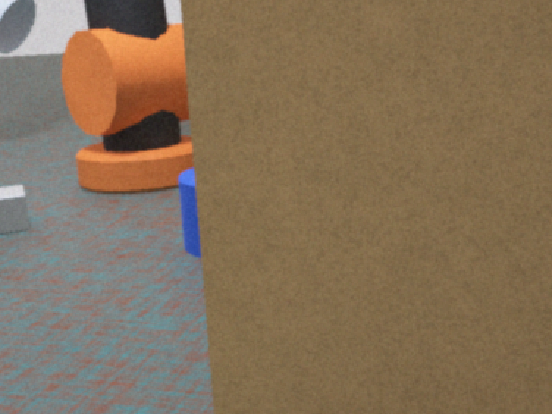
**distance from camera to the surface at (193,316)?
(a) 16.0 in (b) 33.7 in**
a

**In terms of distance to the camera, which is greater: the surface at (511,207) or the surface at (57,284)?
(a) the surface at (57,284) (b) the surface at (511,207)**
a

**Please compare the surface at (25,24) and the surface at (285,66) and say which is nearer to the camera.
(a) the surface at (25,24) (b) the surface at (285,66)**
b

**Distance of the surface at (248,270) relative to the surface at (57,284)?
(a) 9.6 in (b) 5.4 in**
a

**Say whether the surface at (471,240) is located less than 13 in from the camera that shot this.
(a) No (b) Yes**
b

